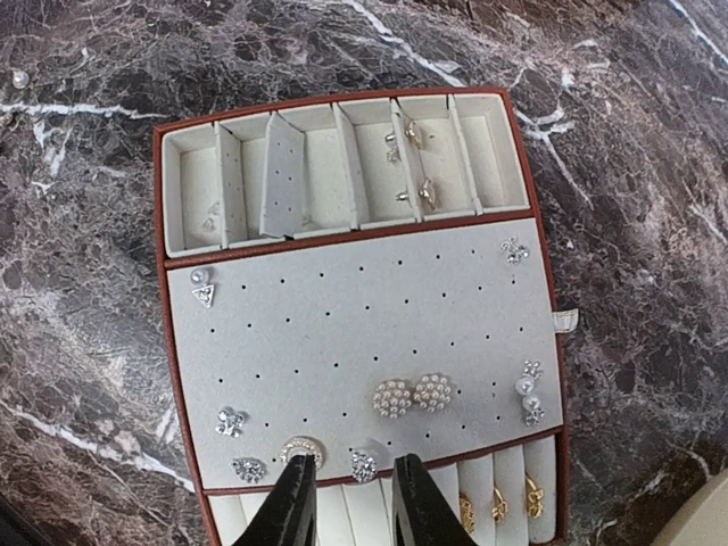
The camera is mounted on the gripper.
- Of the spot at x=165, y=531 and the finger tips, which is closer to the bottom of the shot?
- The spot at x=165, y=531 is closer to the bottom edge than the finger tips.
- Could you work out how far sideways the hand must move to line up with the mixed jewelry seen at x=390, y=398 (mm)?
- Something like 13 millimetres to the right.
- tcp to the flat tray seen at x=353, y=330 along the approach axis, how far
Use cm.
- 5.4 centimetres from the fingertips.
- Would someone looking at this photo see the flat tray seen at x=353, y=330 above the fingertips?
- Yes.
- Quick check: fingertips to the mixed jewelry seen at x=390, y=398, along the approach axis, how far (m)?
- The mixed jewelry seen at x=390, y=398: 0.038 metres.
